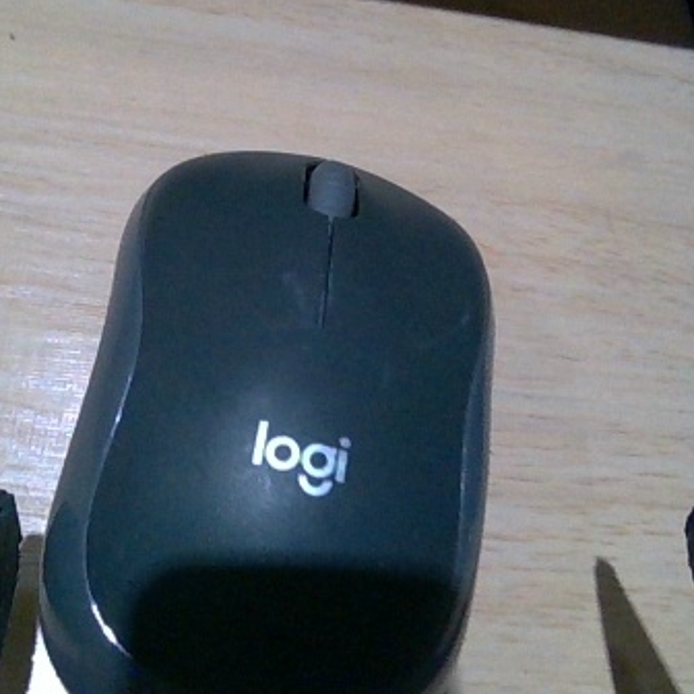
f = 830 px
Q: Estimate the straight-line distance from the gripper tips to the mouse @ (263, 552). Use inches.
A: Around 0.5 inches.
